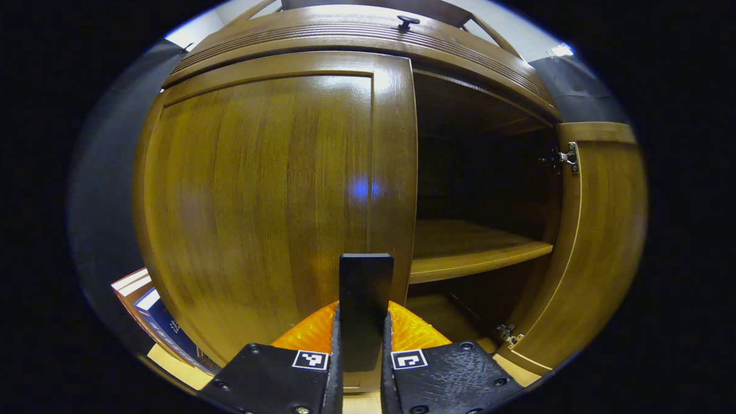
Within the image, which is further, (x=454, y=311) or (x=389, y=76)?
(x=454, y=311)

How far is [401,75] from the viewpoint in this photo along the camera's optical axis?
0.400 ft

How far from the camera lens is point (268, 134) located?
11.3 centimetres

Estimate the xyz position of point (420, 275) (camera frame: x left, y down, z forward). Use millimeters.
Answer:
(-44, 64, 150)

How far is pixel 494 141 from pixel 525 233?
0.731 feet

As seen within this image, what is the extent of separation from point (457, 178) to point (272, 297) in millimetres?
518

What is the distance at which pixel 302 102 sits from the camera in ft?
0.375

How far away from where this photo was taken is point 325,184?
12.4 centimetres

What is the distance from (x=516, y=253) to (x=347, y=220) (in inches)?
8.04

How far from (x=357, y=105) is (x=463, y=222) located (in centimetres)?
38.6

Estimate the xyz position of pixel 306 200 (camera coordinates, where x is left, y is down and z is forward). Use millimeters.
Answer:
(40, -5, 123)

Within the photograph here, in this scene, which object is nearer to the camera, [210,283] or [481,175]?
[210,283]

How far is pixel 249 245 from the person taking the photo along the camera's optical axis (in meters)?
0.117

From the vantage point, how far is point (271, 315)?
0.126m

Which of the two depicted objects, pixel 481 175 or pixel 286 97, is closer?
pixel 286 97

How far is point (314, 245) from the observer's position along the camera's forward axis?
0.126 metres

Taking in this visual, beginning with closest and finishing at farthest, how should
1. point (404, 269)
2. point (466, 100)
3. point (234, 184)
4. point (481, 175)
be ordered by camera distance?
1. point (234, 184)
2. point (404, 269)
3. point (466, 100)
4. point (481, 175)

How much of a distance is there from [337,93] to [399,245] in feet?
0.432

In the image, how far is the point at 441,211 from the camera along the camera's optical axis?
1.659 ft

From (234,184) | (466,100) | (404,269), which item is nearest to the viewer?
(234,184)

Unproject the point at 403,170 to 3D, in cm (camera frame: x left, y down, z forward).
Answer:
(-2.5, -2.9, 13.1)

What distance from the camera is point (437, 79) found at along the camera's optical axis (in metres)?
0.148

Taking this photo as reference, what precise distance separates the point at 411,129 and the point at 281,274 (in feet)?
0.493
